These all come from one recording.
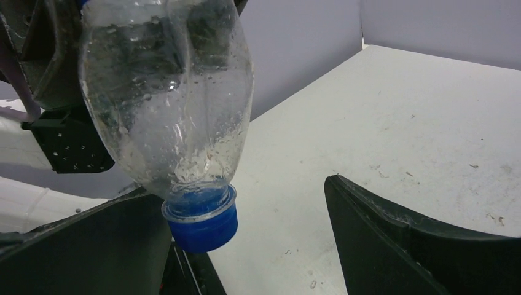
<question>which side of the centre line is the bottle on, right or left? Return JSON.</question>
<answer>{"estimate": "left"}</answer>
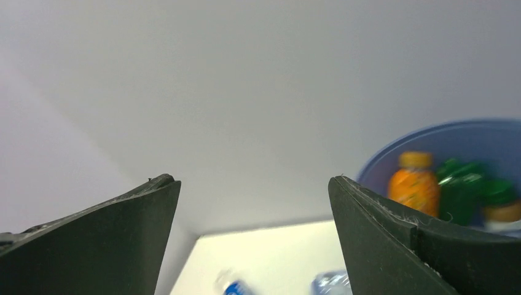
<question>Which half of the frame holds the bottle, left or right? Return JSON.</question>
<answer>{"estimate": "right"}</answer>
